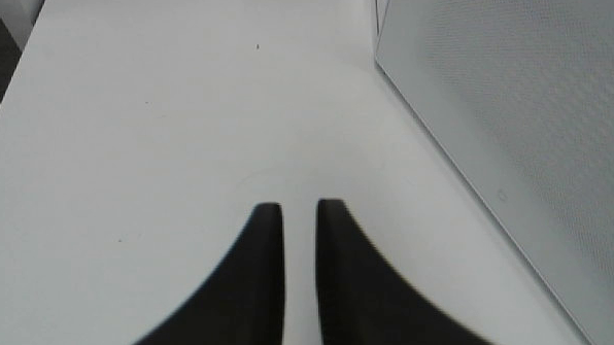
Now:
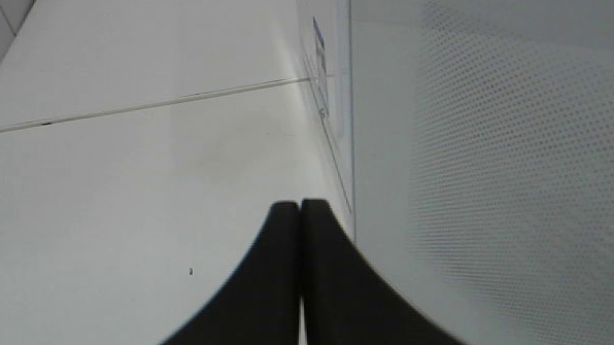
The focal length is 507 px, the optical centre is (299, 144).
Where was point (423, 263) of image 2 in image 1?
[418, 72]
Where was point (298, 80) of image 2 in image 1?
out of view
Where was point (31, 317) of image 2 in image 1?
[143, 53]
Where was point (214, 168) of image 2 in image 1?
out of view
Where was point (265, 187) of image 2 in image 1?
[317, 2]
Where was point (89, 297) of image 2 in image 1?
[183, 49]
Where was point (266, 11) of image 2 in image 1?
out of view
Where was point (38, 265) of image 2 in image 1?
[146, 20]
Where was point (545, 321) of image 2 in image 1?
[478, 112]
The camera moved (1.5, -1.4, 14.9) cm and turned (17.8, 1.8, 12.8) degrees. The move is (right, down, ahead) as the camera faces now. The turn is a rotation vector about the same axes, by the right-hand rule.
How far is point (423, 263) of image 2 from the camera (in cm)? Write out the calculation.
Match in image 1: (418, 72)
Lens distortion: small
Corrected for the turn = (418, 72) rotated by (-17.8, -1.8, -12.8) degrees = (400, 207)
Parallax in y = 207 - 263 = -56 px
Pixels from centre = 207 - 144 = 63 px
Depth = (focal length * move down - pixels from centre * move ahead) / parallax = (507 * (-1.4) - 63 * 14.9) / (-56) = (-709.8 - 938.7) / (-56) = -1648.5 / (-56) = 29.4 cm
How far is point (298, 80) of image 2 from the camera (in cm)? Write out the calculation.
Match in image 1: out of view, so can't triangulate
Depth: about 56.0 cm
